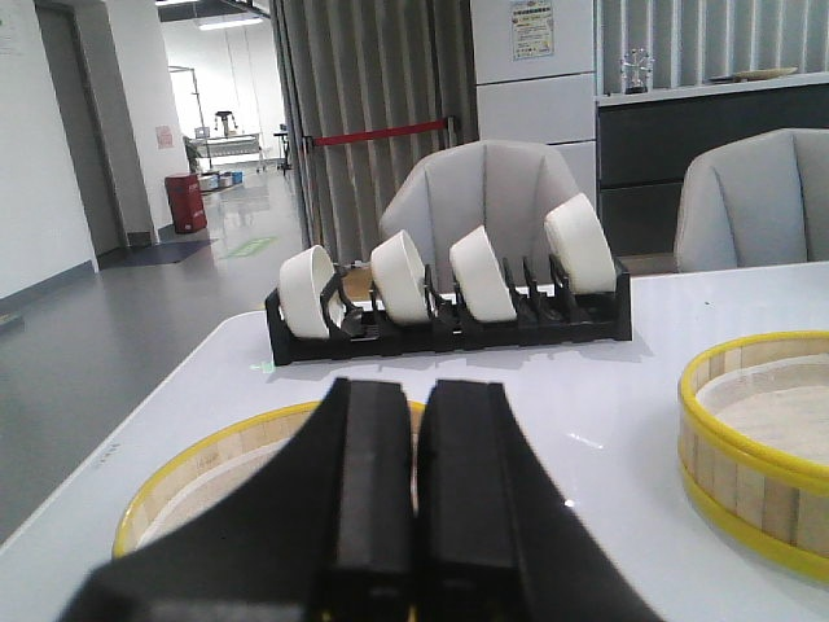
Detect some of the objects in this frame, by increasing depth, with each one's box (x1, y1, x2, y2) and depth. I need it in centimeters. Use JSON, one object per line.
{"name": "round yellow-rimmed tray", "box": [679, 330, 829, 581], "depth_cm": 35.8}
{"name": "round yellow-rimmed tray", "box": [113, 402, 424, 557], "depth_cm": 43.3}
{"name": "white cup", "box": [544, 193, 617, 294], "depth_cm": 69.8}
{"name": "white cup", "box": [449, 225, 517, 323], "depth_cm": 70.1}
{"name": "white cup", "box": [370, 229, 429, 325], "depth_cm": 72.2}
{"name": "white cup", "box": [278, 245, 346, 340], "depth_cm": 72.2}
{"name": "black rack", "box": [266, 255, 632, 365], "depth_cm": 74.1}
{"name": "beige chair", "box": [675, 128, 829, 272], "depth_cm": 105.1}
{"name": "beige chair", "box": [380, 140, 579, 292], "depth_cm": 157.0}

